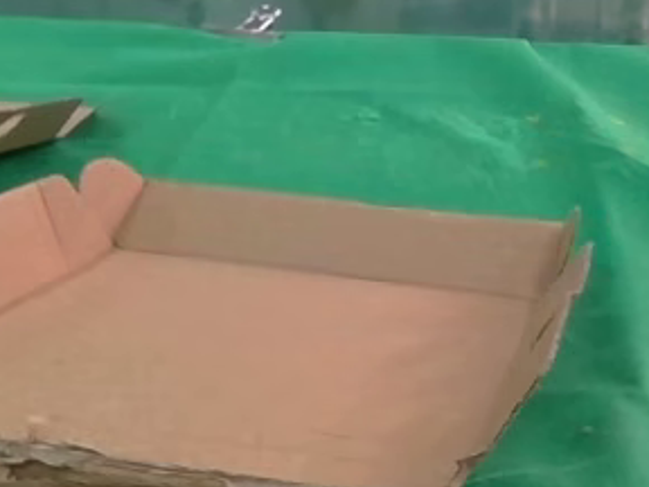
How far back from the lens is the tall eared lid at pixel 197,346, in cm? Answer in a sentence.
Answer: From the look of it, the tall eared lid at pixel 197,346 is 37.8 cm from the camera.
How far back from the lens is the surface at 472,113, in cm? Answer in a sentence.
Answer: From the look of it, the surface at 472,113 is 58.7 cm from the camera.
How far back from the lens is the surface at 514,165, in cm? Answer in a sentence.
Answer: From the look of it, the surface at 514,165 is 52.0 cm from the camera.
How far back from the lens is the surface at 348,3, in cm? Answer in a sentence.
Answer: From the look of it, the surface at 348,3 is 308.2 cm from the camera.
How far back from the lens is the surface at 70,278, in cm? Answer in a sentence.
Answer: From the look of it, the surface at 70,278 is 44.3 cm from the camera.
How far back from the lens is the surface at 580,25, in cm? Answer in a sentence.
Answer: From the look of it, the surface at 580,25 is 275.5 cm from the camera.
